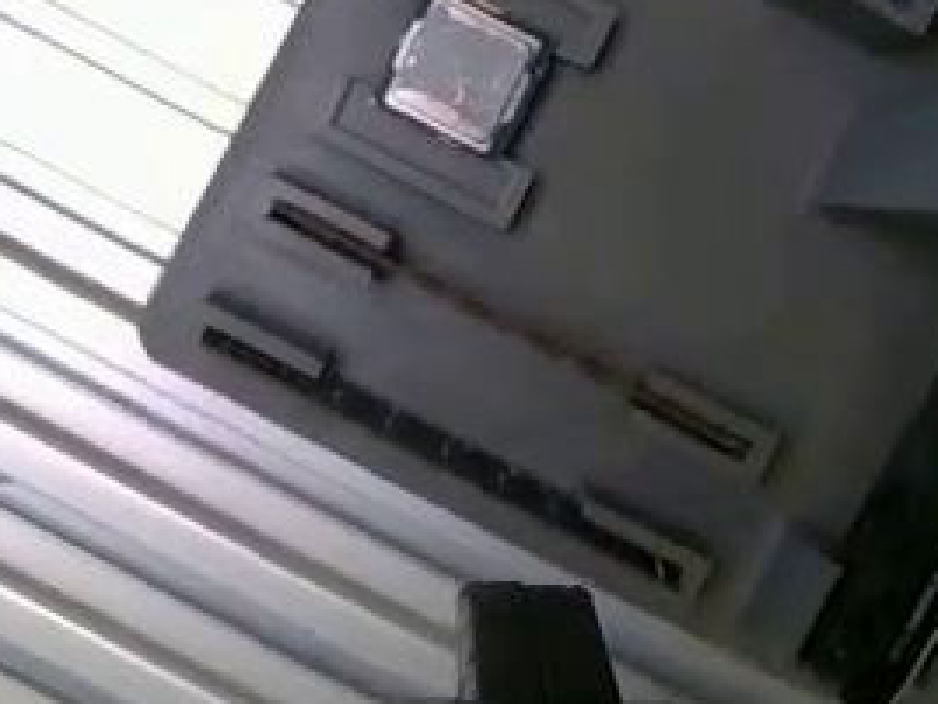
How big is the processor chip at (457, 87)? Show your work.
Physical size ≈ 3.5 cm
Edge pixels: (435, 132), (496, 10)
Size in the image = √((496 - 435)² + (132 - 10)²) = 136 px
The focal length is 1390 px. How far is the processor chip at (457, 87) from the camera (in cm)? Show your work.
Distance = focal length · physical size / size in the image = 1390 · 3.5 / 136 = 35.8 cm
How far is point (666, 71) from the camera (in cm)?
36.5
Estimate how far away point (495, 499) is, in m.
0.361
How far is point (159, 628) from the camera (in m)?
0.374
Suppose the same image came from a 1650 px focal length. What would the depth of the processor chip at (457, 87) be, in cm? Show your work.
Distance = focal length · physical size / size in the image = 1650 · 3.5 / 136 = 42.5 cm
